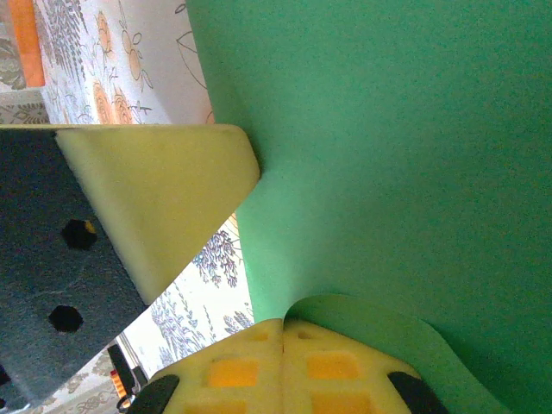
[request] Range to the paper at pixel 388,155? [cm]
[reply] It's about 5.5 centimeters away.
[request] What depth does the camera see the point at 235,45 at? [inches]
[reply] I'd say 3.1 inches.
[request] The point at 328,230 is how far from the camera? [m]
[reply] It's about 0.071 meters away.
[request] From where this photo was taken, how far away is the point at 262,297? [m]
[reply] It's about 0.105 meters away.
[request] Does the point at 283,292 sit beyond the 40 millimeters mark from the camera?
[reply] Yes
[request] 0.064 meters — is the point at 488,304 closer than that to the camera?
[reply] Yes
